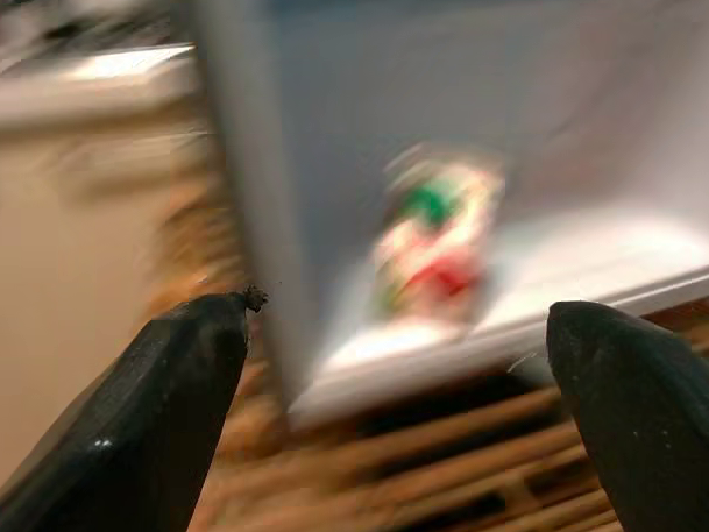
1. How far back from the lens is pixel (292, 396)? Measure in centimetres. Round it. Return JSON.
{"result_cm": 30}
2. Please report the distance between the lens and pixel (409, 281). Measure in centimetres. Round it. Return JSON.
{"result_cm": 31}
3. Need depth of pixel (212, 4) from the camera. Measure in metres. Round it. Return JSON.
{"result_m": 0.18}
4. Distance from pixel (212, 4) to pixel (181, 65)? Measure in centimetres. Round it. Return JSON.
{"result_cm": 3}
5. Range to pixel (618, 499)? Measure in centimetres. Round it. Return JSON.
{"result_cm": 8}
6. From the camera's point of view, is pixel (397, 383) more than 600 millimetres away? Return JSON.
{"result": false}
